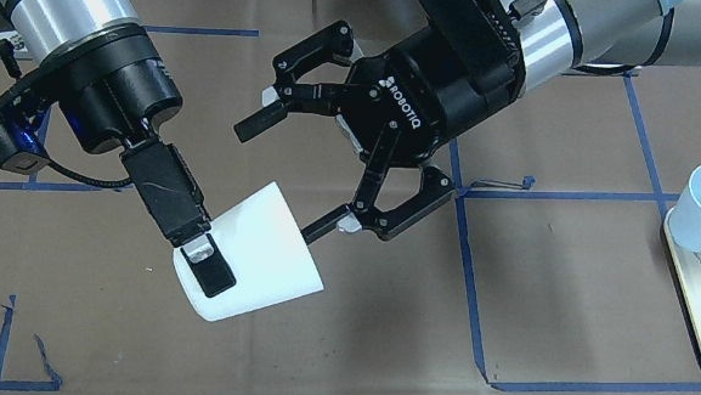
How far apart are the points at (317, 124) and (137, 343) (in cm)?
35.0
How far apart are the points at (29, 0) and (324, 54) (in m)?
0.19
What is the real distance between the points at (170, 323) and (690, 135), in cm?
67.0
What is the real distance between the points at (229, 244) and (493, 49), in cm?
20.5
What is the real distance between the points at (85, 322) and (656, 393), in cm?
59.5
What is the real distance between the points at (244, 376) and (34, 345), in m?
0.22
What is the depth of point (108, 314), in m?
0.89
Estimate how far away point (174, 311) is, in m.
0.89
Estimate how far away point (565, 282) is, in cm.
93.6
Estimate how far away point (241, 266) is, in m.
0.55
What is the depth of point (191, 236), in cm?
53.4
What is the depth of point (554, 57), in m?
0.56
